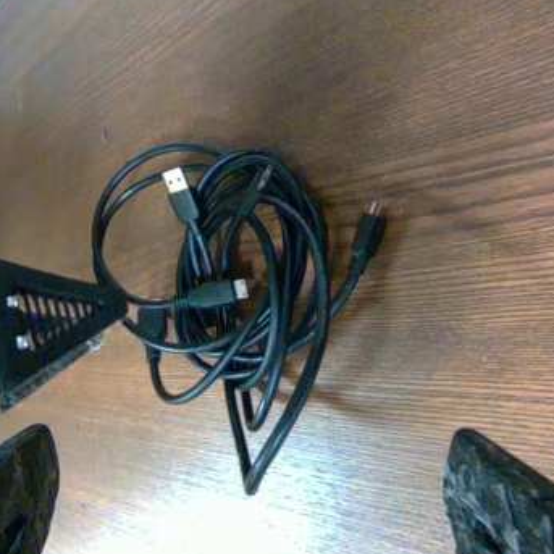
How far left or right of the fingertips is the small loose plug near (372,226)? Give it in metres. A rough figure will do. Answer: right 0.06 metres
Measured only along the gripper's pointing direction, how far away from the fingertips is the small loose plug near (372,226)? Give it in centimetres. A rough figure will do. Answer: roughly 16 centimetres
